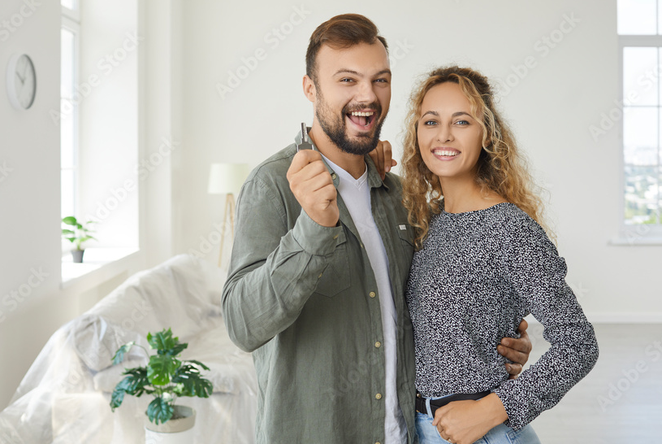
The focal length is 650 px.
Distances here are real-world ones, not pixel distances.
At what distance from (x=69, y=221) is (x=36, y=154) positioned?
41.3 inches

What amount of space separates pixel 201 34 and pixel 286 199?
5249mm

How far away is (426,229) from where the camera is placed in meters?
1.40

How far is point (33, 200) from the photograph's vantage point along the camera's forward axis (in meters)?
3.39

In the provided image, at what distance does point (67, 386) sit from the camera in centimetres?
261

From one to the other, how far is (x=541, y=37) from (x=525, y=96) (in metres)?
0.56

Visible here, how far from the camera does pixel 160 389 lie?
230 centimetres

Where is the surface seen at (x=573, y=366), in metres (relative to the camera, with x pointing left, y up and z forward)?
(-0.44, -0.26, 1.19)

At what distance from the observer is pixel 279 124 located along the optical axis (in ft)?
20.2

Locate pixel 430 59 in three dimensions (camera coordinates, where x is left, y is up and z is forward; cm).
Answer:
(-93, 153, 613)

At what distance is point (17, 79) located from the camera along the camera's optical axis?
3.13 meters

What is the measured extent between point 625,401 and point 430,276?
3398mm

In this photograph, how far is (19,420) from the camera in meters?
2.62

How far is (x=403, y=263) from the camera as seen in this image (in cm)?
138

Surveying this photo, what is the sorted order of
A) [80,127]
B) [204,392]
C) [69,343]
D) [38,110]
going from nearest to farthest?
[204,392]
[69,343]
[38,110]
[80,127]

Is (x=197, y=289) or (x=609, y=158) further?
(x=609, y=158)

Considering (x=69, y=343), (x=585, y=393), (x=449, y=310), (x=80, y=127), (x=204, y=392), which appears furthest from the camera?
(x=80, y=127)

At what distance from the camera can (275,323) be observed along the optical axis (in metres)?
1.07

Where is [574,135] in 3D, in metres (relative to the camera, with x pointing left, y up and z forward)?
(-2.29, 0.81, 6.17)

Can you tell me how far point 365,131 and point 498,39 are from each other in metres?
5.29

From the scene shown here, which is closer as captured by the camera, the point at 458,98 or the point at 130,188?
the point at 458,98

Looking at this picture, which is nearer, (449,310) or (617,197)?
(449,310)

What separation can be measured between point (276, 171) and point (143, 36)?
4730 mm
